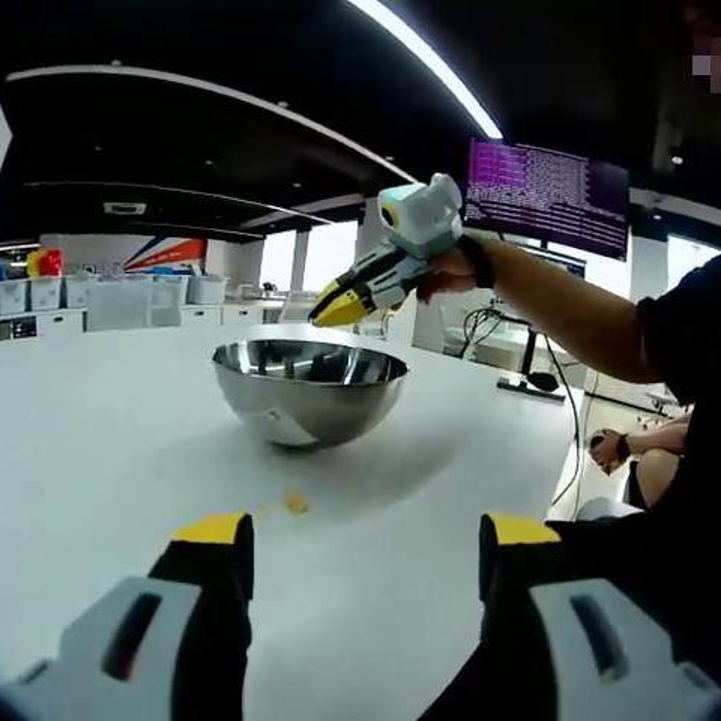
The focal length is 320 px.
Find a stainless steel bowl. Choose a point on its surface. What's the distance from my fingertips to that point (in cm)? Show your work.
Where the fingertips would meet: at (361, 489), depth ≈ 12.4 cm
Stainless steel bowl: at (299, 391), depth ≈ 23.0 cm
Ahead = object depth - fingertip depth = 23.0 - 12.4 = 10.6 cm
Right of the fingertips ≈ -4.8 cm
Down from the fingertips ≈ -3.2 cm
Total distance = sqrt(ahead^2 + right^2 + down^2) = sqrt(10.6^2 + (-4.8)^2 + (-3.2)^2) = 12.1 cm
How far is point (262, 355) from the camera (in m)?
0.351
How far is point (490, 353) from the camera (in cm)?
239.8
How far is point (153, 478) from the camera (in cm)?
20.8
